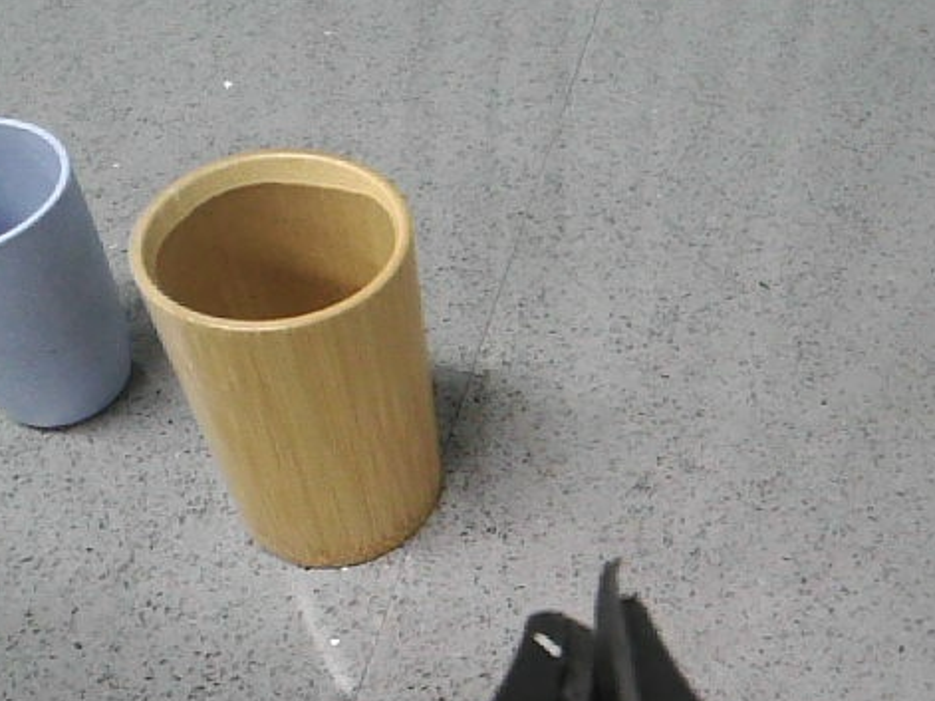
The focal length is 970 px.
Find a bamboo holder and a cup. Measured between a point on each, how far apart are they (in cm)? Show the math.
Bamboo holder: at (274, 275), depth ≈ 34.8 cm
Cup: at (32, 310), depth ≈ 34.8 cm
Gap in the image plane ≈ 8.6 cm
Depth gap = 34.8 - 34.8 = 0.0 cm
Total distance = sqrt(gap in the image plane^2 + depth gap^2) = sqrt(8.6^2 + 0.0^2) = 8.6 cm
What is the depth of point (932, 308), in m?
0.46
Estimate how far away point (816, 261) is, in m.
0.48
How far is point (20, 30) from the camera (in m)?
0.59
